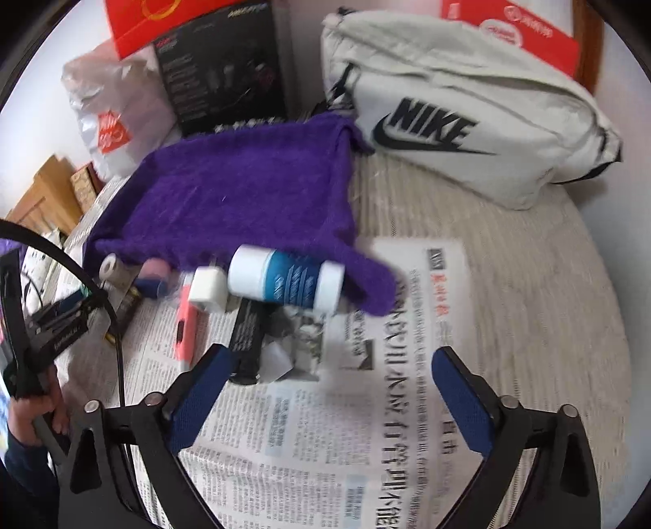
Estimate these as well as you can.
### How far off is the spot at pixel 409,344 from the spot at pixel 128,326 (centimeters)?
approximately 25.7 cm

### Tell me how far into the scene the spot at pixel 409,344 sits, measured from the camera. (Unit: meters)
approximately 0.165 m

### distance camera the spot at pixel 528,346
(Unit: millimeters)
approximately 154 mm

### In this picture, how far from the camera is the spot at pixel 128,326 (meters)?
approximately 0.185 m

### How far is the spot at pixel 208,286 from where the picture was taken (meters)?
approximately 0.174 m

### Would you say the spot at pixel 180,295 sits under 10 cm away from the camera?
no

